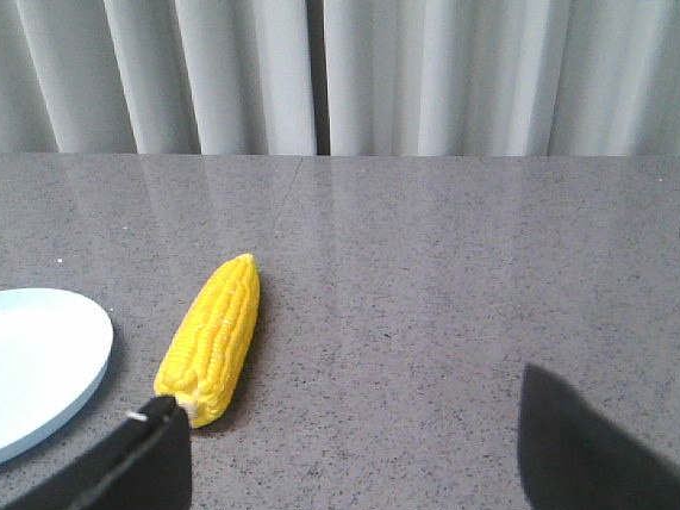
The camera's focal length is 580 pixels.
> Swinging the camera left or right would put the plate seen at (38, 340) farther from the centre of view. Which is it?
right
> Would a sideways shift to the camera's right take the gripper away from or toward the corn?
away from
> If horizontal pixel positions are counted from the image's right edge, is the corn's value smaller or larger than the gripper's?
larger
